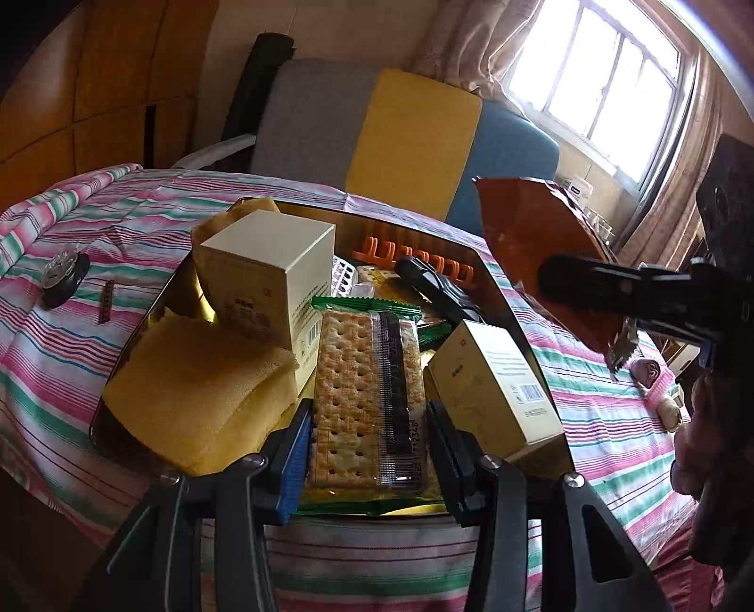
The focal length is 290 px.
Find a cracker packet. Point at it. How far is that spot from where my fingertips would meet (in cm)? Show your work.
Where the fingertips would meet: at (370, 404), depth ≈ 13.1 cm
Cracker packet: at (367, 453), depth ≈ 9.9 cm
Ahead = object depth − fingertip depth = 9.9 − 13.1 = -3.2 cm
Right of the fingertips ≈ -0.1 cm
Down from the fingertips ≈ 1.1 cm
Total distance = √(ahead² + right² + down²) = √((-3.2)² + (-0.1)² + 1.1²) = 3.4 cm
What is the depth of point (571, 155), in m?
0.997
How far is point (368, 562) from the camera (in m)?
0.121
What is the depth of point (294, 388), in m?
0.162
